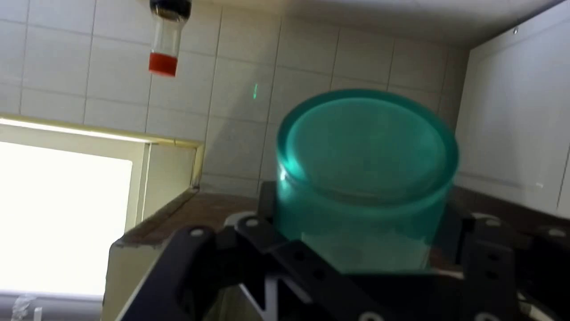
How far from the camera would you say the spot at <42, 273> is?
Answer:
~63.7 centimeters
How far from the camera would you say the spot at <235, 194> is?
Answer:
~63.0 centimeters
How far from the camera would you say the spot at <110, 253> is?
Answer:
~29.3 centimeters
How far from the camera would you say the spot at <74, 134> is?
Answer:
~59.7 centimeters
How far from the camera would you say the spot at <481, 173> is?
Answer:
~57.3 centimeters
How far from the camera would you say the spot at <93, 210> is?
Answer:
~63.4 centimeters
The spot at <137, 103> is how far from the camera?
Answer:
~58.2 centimeters
